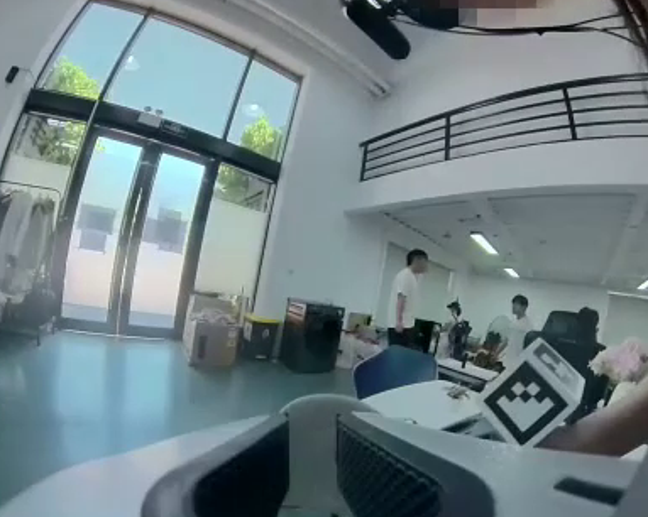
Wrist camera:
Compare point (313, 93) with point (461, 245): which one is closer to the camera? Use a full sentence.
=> Out of point (313, 93) and point (461, 245), closest to the camera is point (313, 93).
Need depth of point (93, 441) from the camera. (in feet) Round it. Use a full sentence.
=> In camera coordinates, point (93, 441) has a depth of 3 ft.
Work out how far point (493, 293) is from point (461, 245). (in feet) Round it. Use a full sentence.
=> Point (461, 245) lies at a distance from point (493, 293) of about 7 ft.
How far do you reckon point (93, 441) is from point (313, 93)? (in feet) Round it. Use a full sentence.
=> Point (93, 441) and point (313, 93) are 16 ft apart.
